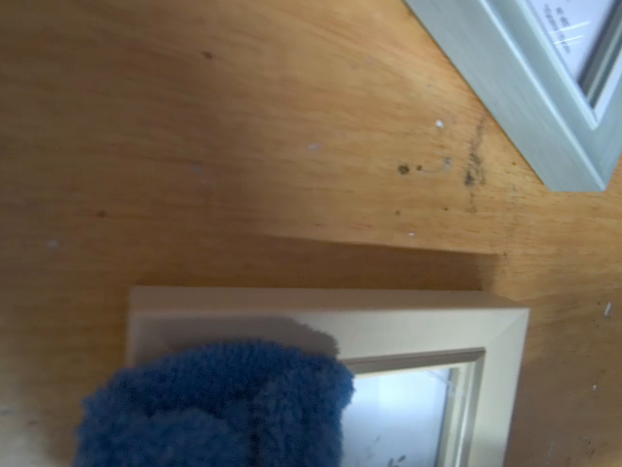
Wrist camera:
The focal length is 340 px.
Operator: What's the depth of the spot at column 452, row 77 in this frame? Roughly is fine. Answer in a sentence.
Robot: From the viewpoint of this photo, the spot at column 452, row 77 is 133 mm away.
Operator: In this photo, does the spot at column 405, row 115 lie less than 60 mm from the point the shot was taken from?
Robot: no
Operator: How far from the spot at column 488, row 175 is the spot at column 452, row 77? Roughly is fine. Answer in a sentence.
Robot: The Euclidean distance from the spot at column 452, row 77 to the spot at column 488, row 175 measures 42 mm.
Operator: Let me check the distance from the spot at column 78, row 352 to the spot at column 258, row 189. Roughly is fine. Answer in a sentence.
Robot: The straight-line distance between the spot at column 78, row 352 and the spot at column 258, row 189 is 63 mm.
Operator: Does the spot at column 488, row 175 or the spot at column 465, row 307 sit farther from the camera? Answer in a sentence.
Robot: Depth comparison of the spot at column 488, row 175 and the spot at column 465, row 307: the farther is the spot at column 488, row 175.
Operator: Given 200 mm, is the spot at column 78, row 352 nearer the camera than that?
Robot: yes
